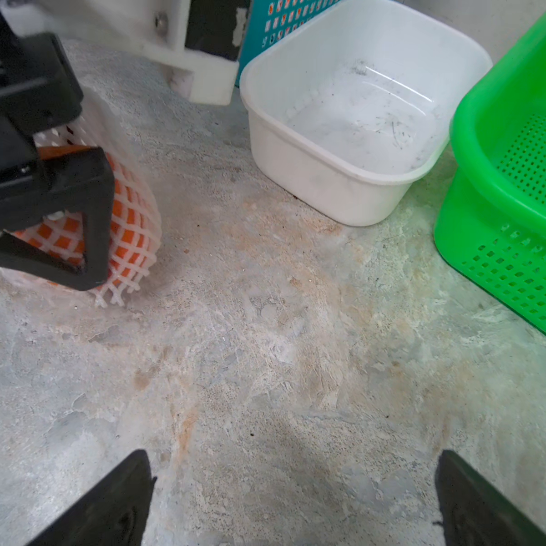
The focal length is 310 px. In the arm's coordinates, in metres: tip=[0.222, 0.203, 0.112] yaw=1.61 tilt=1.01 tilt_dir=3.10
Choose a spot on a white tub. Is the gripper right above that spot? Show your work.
White tub: pixel (351, 95)
Spot straight below the gripper: (269, 476)
Error right in the picture ≈ 0.079 m
Error up in the picture ≈ 0.352 m
Picture right, in the arm's axes = (cos(yaw), sin(yaw)) = (cos(1.61), sin(1.61)) = (-0.039, 0.999)
Picture up, in the arm's axes = (-sin(yaw), cos(yaw)) = (-0.999, -0.039)
Move = error right × picture right + error up × picture up = 0.079 × (-0.039, 0.999) + 0.352 × (-0.999, -0.039) = (-0.355, 0.065) m
Goal = tip + move = (0.222, 0.203) + (-0.355, 0.065) = (-0.133, 0.268) m
Length of the move = √((-0.355)² + 0.065²) = 0.361 m
Lined up (within 0.02 m)? 0.361 ≥ 0.02, so no
